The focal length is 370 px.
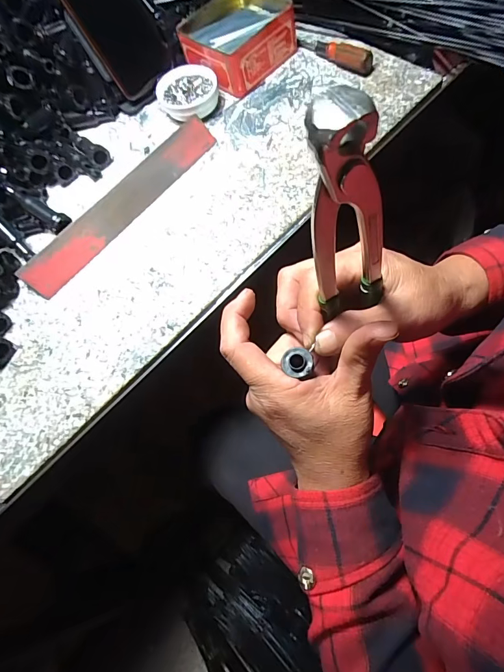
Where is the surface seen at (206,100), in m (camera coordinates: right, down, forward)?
(-0.047, -0.276, 0.472)

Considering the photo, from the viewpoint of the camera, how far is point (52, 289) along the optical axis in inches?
16.25

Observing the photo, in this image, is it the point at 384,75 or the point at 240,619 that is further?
the point at 240,619

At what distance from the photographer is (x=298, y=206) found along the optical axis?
40.0 centimetres

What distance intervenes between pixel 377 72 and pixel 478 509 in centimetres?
50.8

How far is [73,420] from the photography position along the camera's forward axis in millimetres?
349

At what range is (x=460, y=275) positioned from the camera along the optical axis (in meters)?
0.245

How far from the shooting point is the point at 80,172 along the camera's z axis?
1.616 ft

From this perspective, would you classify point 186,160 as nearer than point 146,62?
Yes

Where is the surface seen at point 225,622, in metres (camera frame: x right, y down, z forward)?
(-0.059, 0.708, 0.875)

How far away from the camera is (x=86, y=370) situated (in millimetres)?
368

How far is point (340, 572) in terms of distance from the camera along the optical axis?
0.210 meters

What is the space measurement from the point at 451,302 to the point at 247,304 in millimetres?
133

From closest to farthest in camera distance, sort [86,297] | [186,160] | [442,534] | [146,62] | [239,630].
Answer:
1. [442,534]
2. [86,297]
3. [186,160]
4. [146,62]
5. [239,630]

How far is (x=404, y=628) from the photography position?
20.2cm

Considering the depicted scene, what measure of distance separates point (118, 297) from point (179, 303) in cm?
6.6

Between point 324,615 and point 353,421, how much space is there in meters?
0.121

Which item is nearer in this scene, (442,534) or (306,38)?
(442,534)

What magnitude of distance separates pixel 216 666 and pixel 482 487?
105.4cm

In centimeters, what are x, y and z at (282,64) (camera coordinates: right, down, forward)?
(4.6, -34.7, 50.2)

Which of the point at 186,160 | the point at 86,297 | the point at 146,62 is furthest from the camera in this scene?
the point at 146,62

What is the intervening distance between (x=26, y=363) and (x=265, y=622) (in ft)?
2.756

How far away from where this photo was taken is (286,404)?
20.4 cm
